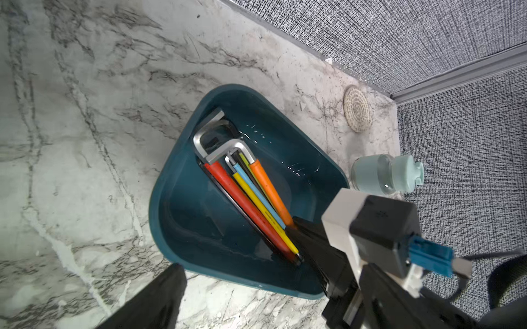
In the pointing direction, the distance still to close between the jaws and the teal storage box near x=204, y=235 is 89 mm.
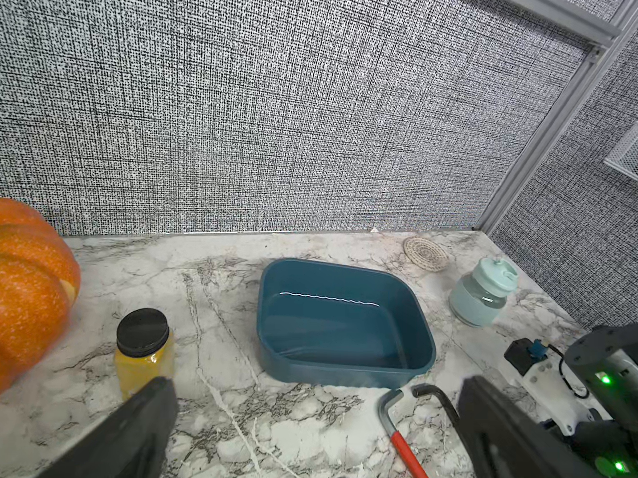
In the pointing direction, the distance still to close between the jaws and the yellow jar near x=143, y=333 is 139 mm.
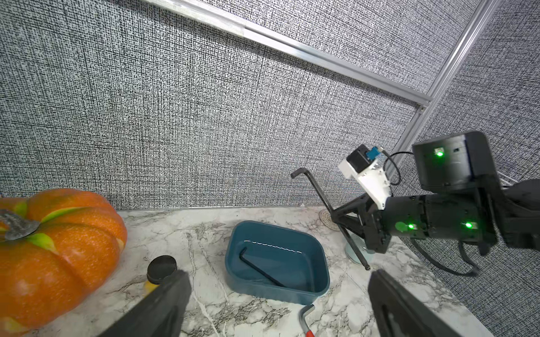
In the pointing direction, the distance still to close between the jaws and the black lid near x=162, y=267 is 149 mm.
